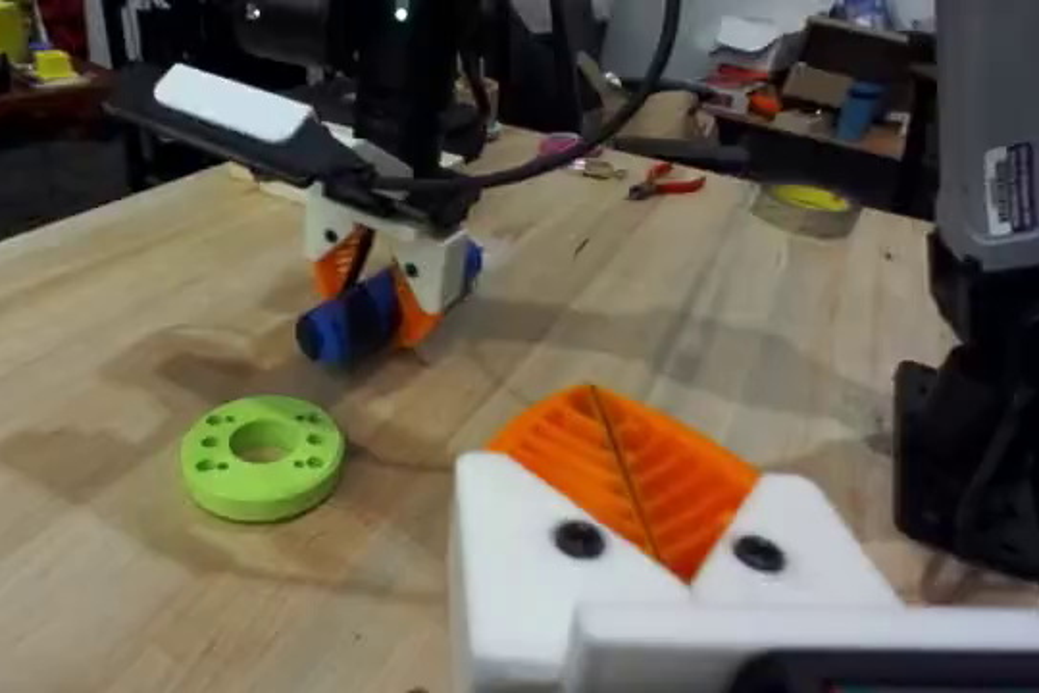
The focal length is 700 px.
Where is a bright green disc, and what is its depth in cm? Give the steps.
Location: (264, 445)
Endpoints: (181, 459), (341, 459)
Apparent size = 341 - 181 = 160 px
True size: about 8.4 cm
Depth = focal length * true size / apparent size = 700 * 8.4 / 160 = 36.8 cm
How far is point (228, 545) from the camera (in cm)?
35.2
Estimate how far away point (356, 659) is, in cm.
30.7
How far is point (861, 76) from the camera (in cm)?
183.4
